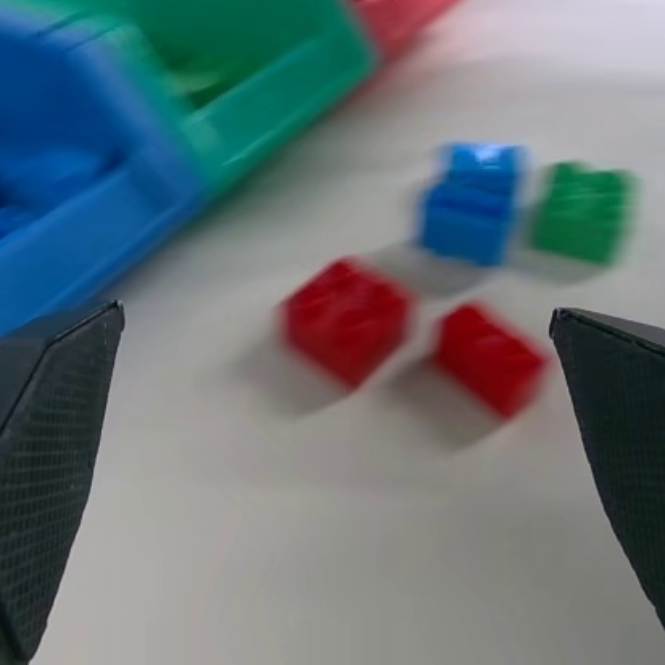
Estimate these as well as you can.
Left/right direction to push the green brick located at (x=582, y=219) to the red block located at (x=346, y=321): left.
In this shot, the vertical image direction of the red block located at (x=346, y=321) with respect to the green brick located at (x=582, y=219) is down.
